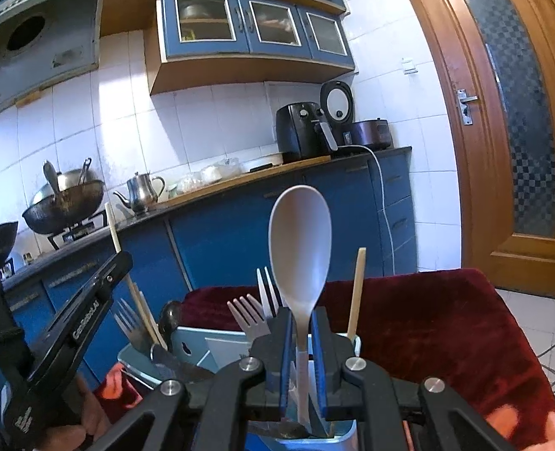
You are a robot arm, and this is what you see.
Query: Looking from the camera, how much further away is pixel 190,109 than pixel 383,327, in metres?
Result: Roughly 0.821 meters farther from the camera.
Query: What's the distance between pixel 414,262 and pixel 359,68, in metres?
Result: Straight line: 1.235 meters.
Query: How far is pixel 270,208 to pixel 225,262, in metres?
Result: Roughly 0.214 meters in a straight line.
Query: How far off is pixel 383,327 from pixel 190,109, in metres?
Result: The distance is about 1.206 meters.
Query: Please identify which of pixel 359,68 and pixel 191,208 is nearest the camera.
Result: Pixel 191,208 is nearer.
